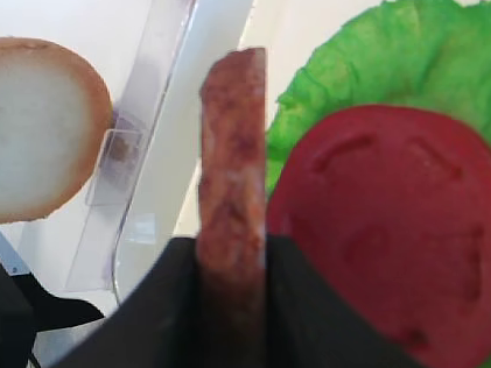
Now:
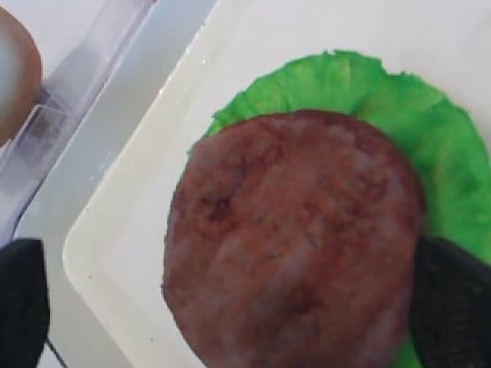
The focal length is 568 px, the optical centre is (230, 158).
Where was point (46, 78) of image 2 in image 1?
[116, 101]
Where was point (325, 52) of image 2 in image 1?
[385, 1]
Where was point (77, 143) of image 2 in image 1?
[153, 160]
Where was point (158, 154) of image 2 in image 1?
hidden
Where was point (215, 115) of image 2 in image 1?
[278, 100]
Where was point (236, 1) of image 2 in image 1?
out of view
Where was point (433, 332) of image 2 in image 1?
on the gripper
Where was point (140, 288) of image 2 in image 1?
hidden
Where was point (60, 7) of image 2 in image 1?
[114, 28]
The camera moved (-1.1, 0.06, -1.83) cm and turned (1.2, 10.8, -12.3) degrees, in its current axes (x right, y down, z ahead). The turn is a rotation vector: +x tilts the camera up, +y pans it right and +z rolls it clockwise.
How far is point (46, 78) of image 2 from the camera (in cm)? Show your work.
In image 1: (116, 101)
Lens distortion: small
With the camera's turn undone = (116, 101) rotated by (-1.2, -10.8, 12.3) degrees = (15, 74)
Disparity in x = 15 - 46 = -31 px
Pixels from centre = 15 - 230 = -215 px
Depth = (focal length · move right - pixels from centre · move ahead) / disparity = (568 · (-1.1) - (-215) · (-1.83)) / (-31) = (-624.8 - 393.45) / (-31) = -1018.25 / (-31) = 32.8 cm
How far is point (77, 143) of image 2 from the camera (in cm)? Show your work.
In image 1: (153, 160)
Lens distortion: small
With the camera's turn undone = (153, 160) rotated by (-1.2, -10.8, 12.3) degrees = (41, 143)
Disparity in x = 41 - 77 = -36 px
Pixels from centre = 41 - 230 = -189 px
Depth = (focal length · move right - pixels from centre · move ahead) / disparity = (568 · (-1.1) - (-189) · (-1.83)) / (-36) = (-624.8 - 345.87) / (-36) = -970.67 / (-36) = 27.0 cm
